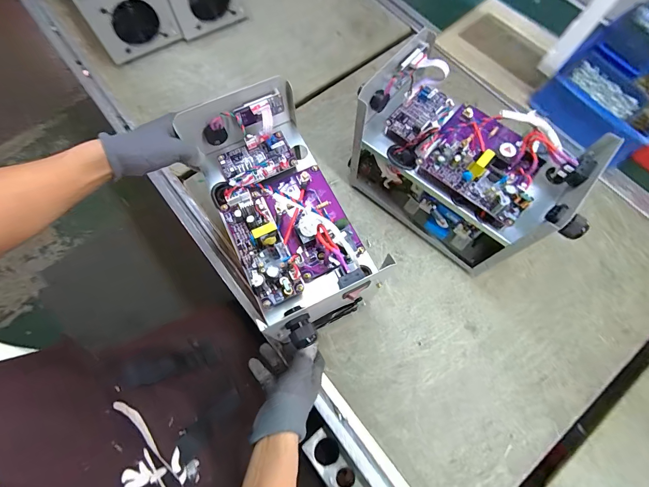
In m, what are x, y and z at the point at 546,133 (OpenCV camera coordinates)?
(0.279, -0.137, 0.420)

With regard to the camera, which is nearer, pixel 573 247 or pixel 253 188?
pixel 253 188

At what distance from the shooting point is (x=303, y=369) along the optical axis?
39.7cm

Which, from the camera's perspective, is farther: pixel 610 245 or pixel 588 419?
pixel 610 245

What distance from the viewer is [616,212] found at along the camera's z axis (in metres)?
0.60

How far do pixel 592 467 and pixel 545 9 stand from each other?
936 mm

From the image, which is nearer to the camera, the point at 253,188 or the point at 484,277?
the point at 253,188

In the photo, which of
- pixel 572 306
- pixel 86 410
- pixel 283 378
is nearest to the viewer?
pixel 86 410

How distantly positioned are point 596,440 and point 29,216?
0.77 metres

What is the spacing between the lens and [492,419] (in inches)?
19.04

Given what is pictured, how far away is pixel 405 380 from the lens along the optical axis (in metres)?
0.50

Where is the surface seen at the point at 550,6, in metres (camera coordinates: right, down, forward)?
(0.535, -0.559, 0.792)

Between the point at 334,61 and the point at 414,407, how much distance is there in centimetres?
67.9

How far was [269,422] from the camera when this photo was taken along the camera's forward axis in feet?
1.19

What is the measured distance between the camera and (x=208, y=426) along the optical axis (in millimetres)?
376

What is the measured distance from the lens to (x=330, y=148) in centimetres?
63.6

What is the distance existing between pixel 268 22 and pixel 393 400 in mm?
816

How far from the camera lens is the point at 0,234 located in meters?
0.34

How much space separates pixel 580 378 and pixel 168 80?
35.97 inches

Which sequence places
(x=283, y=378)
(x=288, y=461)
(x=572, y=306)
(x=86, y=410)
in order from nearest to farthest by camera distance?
(x=86, y=410) → (x=288, y=461) → (x=283, y=378) → (x=572, y=306)

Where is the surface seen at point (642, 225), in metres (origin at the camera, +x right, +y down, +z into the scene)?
(0.562, -0.032, 0.591)

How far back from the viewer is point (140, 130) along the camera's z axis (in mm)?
392

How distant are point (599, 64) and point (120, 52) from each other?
3.072ft
